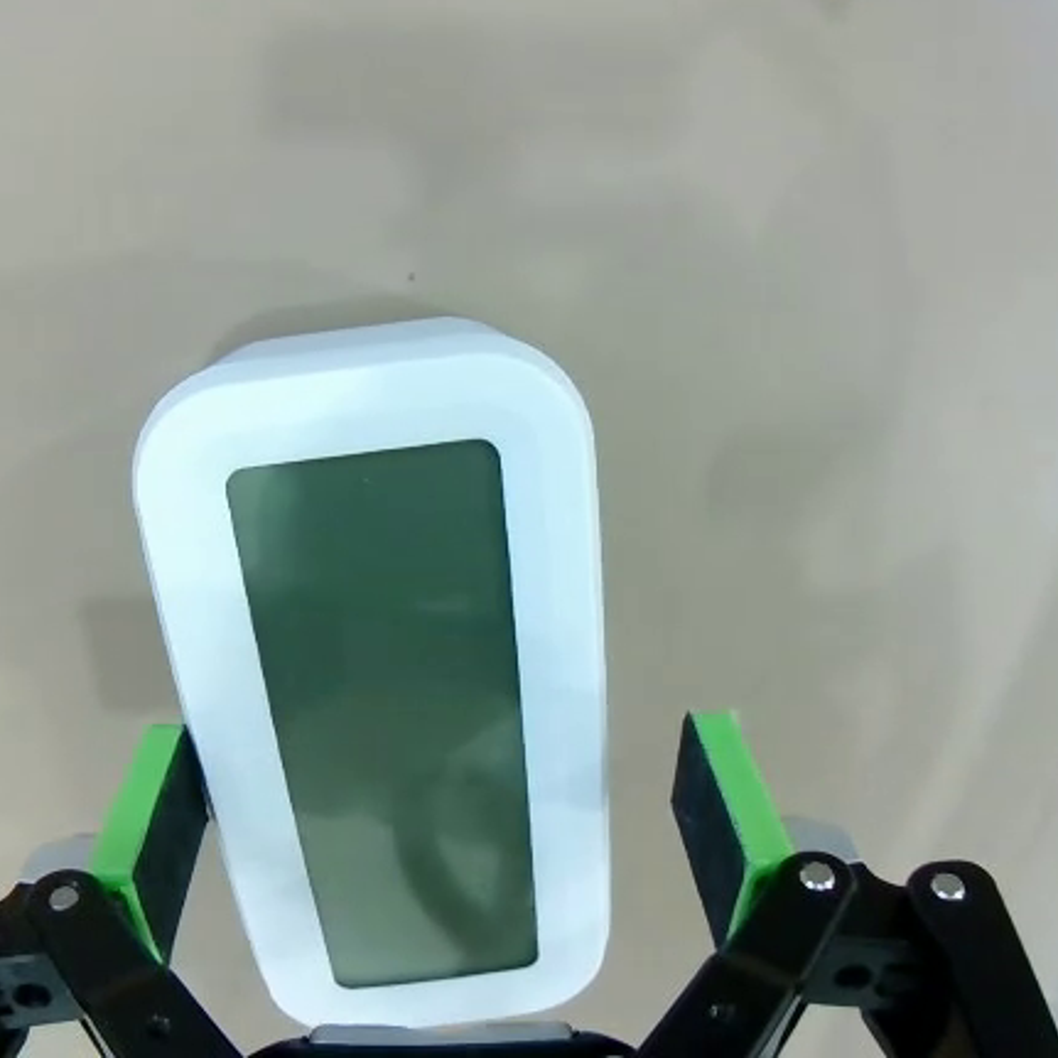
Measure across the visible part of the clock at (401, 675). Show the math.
Real size ≈ 6.8 cm
Opposite edges: (180, 702), (602, 652)
Size in the image = √((602 - 180)² + (702 - 652)²) = 425 px
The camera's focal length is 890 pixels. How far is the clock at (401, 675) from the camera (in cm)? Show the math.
Depth = focal length × real size / size in the image = 890 × 6.8 / 425 = 14.2 cm
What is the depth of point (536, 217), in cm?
16.5
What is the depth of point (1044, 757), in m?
0.22
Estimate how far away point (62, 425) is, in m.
0.17
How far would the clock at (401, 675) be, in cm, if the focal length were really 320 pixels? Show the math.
Depth = focal length × real size / size in the image = 320 × 6.8 / 425 = 5.1 cm
